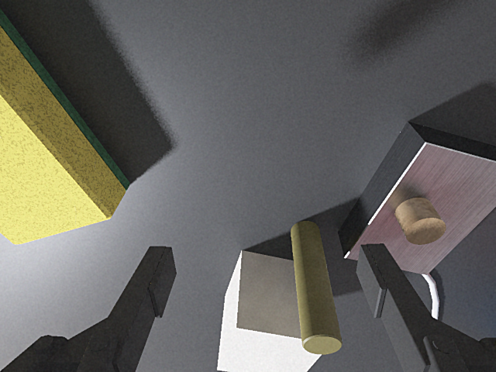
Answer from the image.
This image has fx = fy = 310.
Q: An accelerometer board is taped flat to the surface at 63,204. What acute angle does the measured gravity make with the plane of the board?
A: 90 degrees
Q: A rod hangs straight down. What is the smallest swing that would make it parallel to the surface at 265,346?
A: 90 degrees
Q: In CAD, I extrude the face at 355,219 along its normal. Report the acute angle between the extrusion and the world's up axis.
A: 90 degrees
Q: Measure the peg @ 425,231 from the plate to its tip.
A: 0.015 m
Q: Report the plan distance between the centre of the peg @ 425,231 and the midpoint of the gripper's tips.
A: 0.079 m
